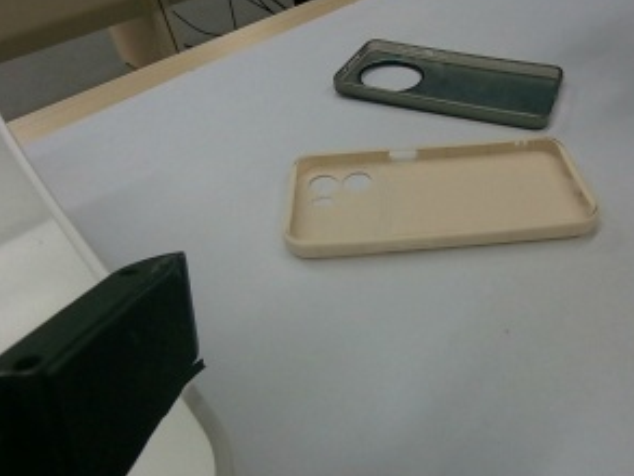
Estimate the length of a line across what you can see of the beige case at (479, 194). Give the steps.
Real size: about 17.2 cm
Edges: (288, 209), (584, 187)
Size in pixels = sqrt((584 - 288)^2 + (209 - 187)^2) = 297 px
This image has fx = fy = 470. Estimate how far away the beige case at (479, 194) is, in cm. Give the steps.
Depth = focal length * real size / size in pixels = 470 * 17.2 / 297 = 27.2 cm
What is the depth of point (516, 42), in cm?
42.4
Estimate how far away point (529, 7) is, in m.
0.48
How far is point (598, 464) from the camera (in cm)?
16.8
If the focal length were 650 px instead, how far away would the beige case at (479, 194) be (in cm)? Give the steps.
Depth = focal length * real size / size in pixels = 650 * 17.2 / 297 = 37.6 cm
